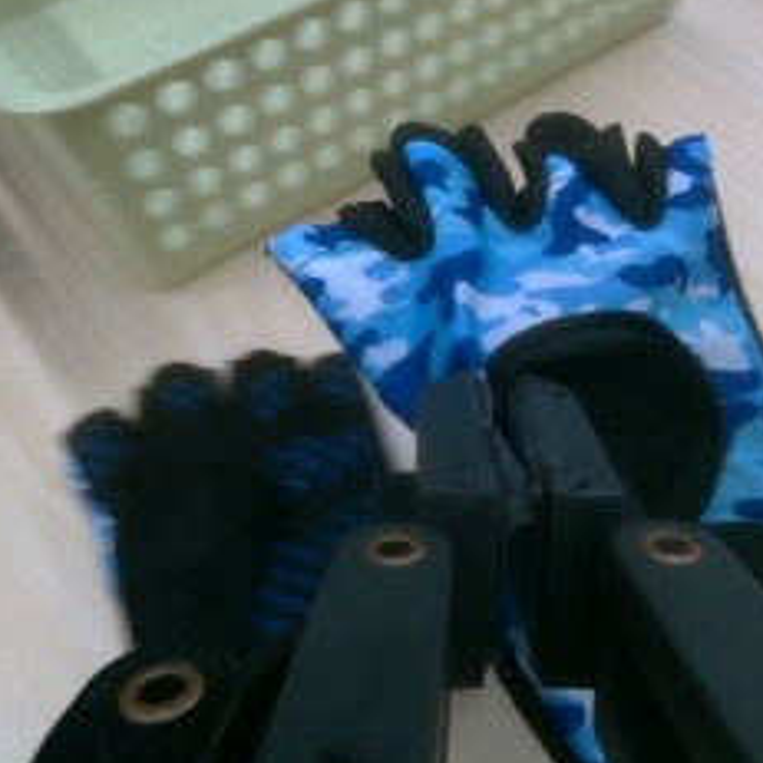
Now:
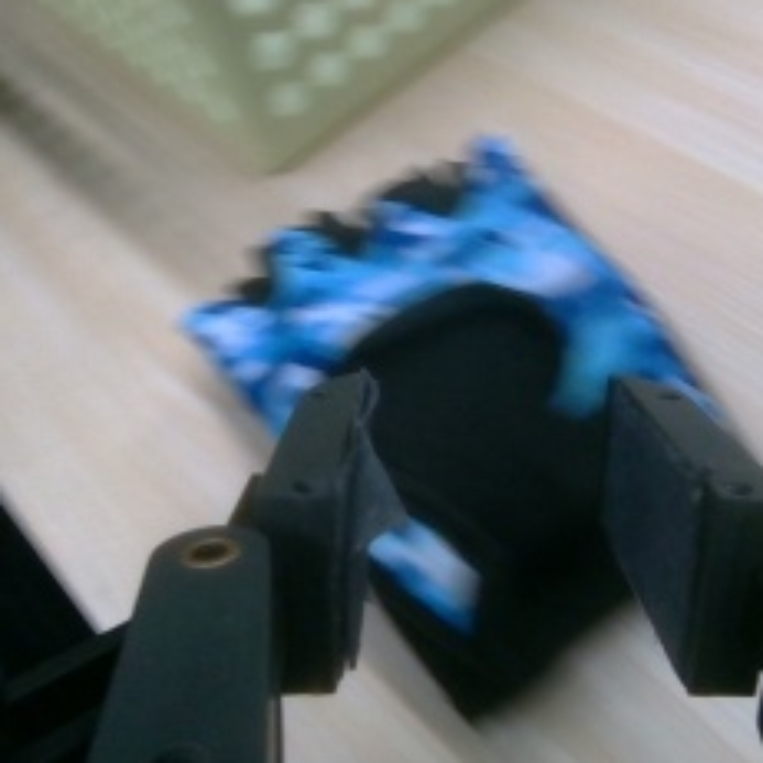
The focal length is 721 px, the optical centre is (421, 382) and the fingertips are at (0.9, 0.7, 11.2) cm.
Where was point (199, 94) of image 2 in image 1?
[102, 218]
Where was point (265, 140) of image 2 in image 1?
[153, 266]
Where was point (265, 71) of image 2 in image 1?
[156, 216]
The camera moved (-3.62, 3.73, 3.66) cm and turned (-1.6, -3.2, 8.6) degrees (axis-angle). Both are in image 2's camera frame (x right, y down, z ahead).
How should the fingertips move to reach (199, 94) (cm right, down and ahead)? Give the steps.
Same point in image 1: (102, 218)
Lens distortion: small
Without the rotation = (102, 218) rotated by (1.6, 3.2, -8.6) degrees = (125, 247)
Disparity in y = 247 − 94 = 153 px
Pixels from centre = 247 − 382 = -135 px
Depth = (focal length × move down − pixels from centre × move ahead) ÷ disparity = (721 × 3.73 − (-135) × 3.66) ÷ 153 = (2689.33 − (-494.1)) ÷ 153 = 3183.43 ÷ 153 = 20.8 cm
Right of the camera = (x − centre x) × depth ÷ focal length = (199 − 421) × 20.8 ÷ 721 = -6.4 cm
Down from the camera = (y − centre y) × depth ÷ focal length = (94 − 382) × 20.8 ÷ 721 = -8.3 cm
From the fingertips = (right, down, depth) − fingertips = (-6.4, -8.3, 20.8) − (0.9, 0.7, 11.2) = (-7.3, -9.0, 9.6) cm
Would closing now pinch that exact spot? no
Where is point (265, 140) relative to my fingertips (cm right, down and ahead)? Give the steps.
Same point in image 1: (153, 266)
Lens distortion: small
Without the rotation = (153, 266) rotated by (1.6, 3.2, -8.6) degrees = (181, 286)
Disparity in y = 286 − 140 = 146 px
Pixels from centre = 286 − 382 = -96 px
Depth = (focal length × move down − pixels from centre × move ahead) ÷ disparity = (721 × 3.73 − (-96) × 3.66) ÷ 146 = (2689.33 − (-351.36)) ÷ 146 = 3040.69 ÷ 146 = 20.8 cm
Right of the camera = (x − centre x) × depth ÷ focal length = (265 − 421) × 20.8 ÷ 721 = -4.5 cm
Down from the camera = (y − centre y) × depth ÷ focal length = (140 − 382) × 20.8 ÷ 721 = -7.0 cm
From the fingertips = (right, down, depth) − fingertips = (-4.5, -7.0, 20.8) − (0.9, 0.7, 11.2) = (-5.4, -7.7, 9.6) cm
Would closing now pinch that exact spot? no
